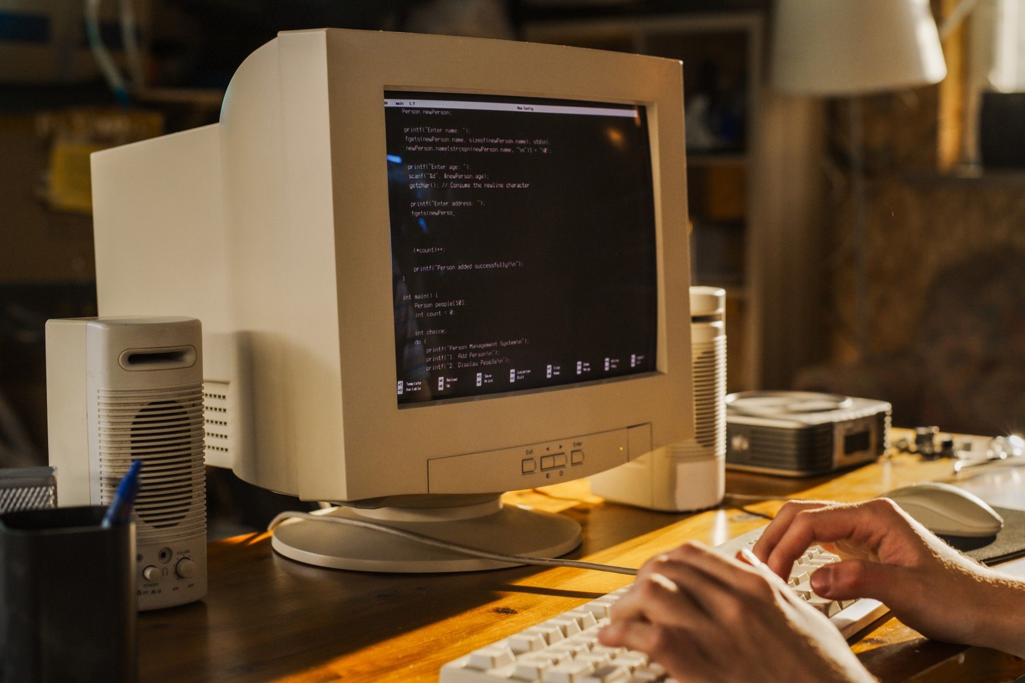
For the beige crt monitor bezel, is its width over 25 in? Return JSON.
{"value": false}
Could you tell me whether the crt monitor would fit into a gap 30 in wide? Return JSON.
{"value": true}
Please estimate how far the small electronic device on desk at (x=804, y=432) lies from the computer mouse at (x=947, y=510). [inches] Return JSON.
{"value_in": 10.5}
